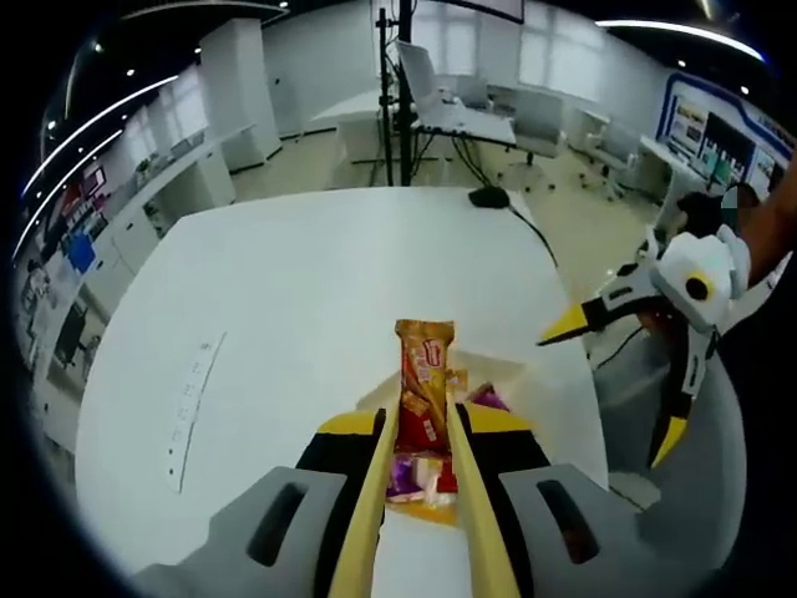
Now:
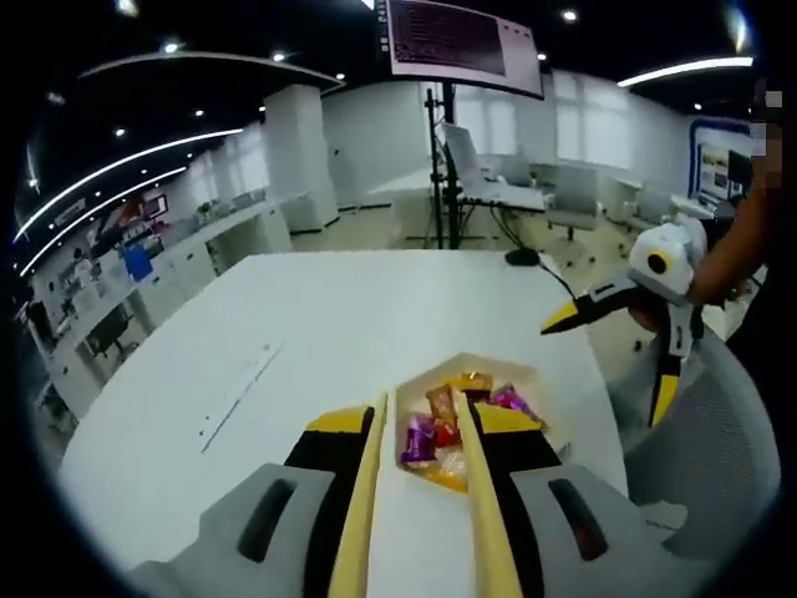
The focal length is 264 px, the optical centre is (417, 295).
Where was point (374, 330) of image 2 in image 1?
[320, 307]
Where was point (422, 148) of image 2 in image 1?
[371, 69]
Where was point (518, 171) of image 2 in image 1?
[475, 92]
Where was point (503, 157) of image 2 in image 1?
[460, 77]
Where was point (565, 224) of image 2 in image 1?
[525, 149]
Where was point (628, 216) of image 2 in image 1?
[591, 147]
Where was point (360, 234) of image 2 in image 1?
[304, 162]
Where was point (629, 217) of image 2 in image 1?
[592, 148]
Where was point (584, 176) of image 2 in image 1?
[547, 103]
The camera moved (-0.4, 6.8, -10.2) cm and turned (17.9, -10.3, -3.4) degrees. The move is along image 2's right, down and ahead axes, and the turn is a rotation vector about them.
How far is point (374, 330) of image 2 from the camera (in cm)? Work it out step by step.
Match in image 1: (320, 307)
Lens distortion: small
Corrected for the turn = (320, 307) rotated by (-17.9, 10.3, 3.4) degrees = (364, 386)
Parallax in y = 386 − 330 = 56 px
Pixels from centre = 386 − 295 = 91 px
Depth = (focal length × move down − pixels from centre × move ahead) ÷ parallax = (264 × 6.8 − 91 × (-10.2)) ÷ 56 = (1795.2 − (-928.2)) ÷ 56 = 2723.4 ÷ 56 = 48.6 cm
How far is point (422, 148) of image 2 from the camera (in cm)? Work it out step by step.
Match in image 1: (371, 69)
Lens distortion: too large to triangulate
Estimated depth ≈ 392.1 cm
